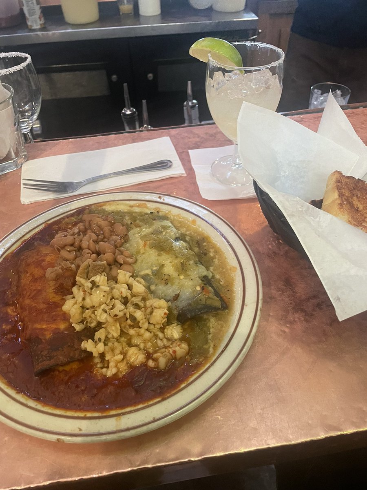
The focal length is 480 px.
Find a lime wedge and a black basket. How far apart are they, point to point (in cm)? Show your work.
Lime wedge: at (215, 51), depth ≈ 52.2 cm
Black basket: at (278, 220), depth ≈ 42.7 cm
Gap in the image plane ≈ 19.3 cm
Depth gap = 52.2 − 42.7 = 9.5 cm
Straight-line distance = √(gap in the image plane² + depth gap²) = √(19.3² + 9.5²) = 21.5 cm
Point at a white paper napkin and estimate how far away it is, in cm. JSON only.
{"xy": [100, 167], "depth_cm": 60.0}
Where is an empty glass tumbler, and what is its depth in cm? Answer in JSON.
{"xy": [324, 92], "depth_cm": 97.7}
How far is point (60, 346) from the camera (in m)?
0.392
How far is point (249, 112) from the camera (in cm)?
45.0
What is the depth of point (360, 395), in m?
0.384
